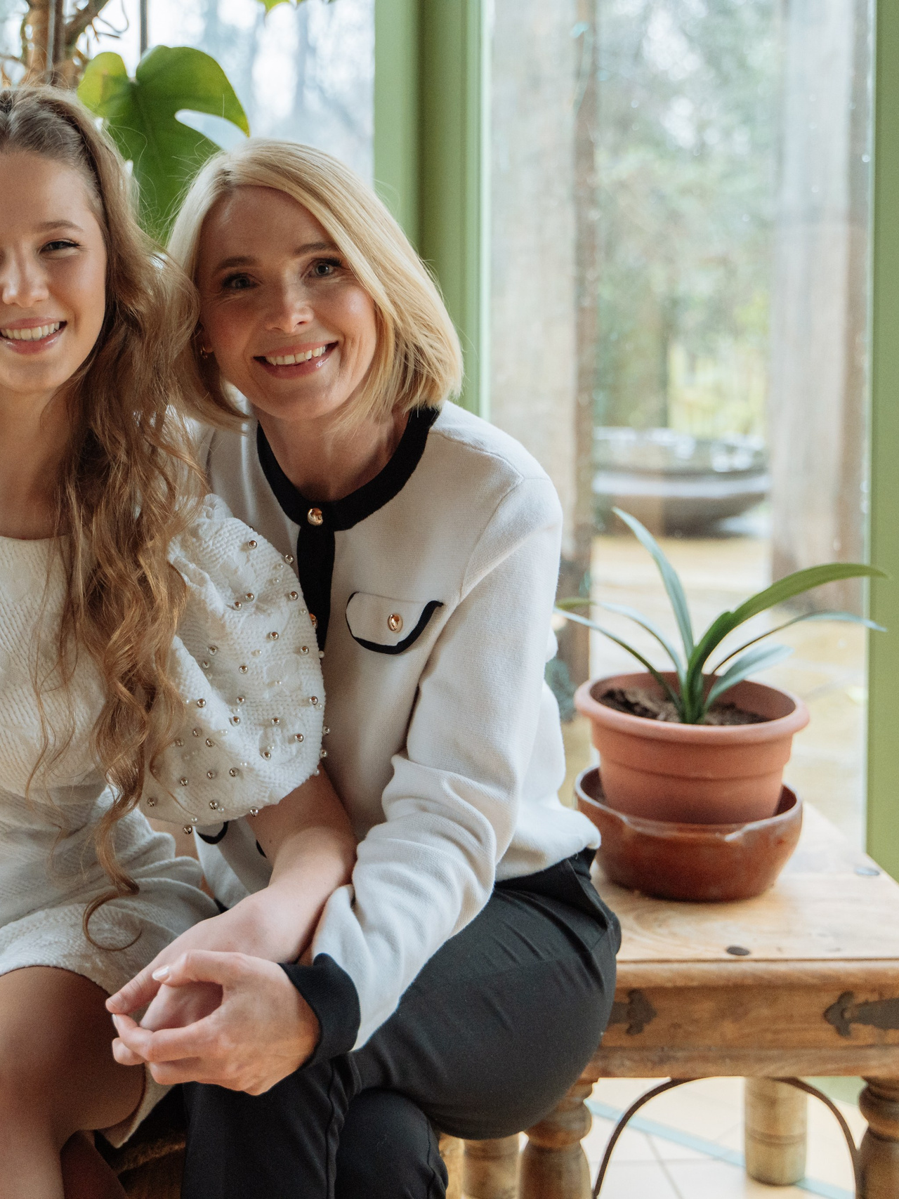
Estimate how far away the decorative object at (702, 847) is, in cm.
201.5
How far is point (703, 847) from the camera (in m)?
1.98
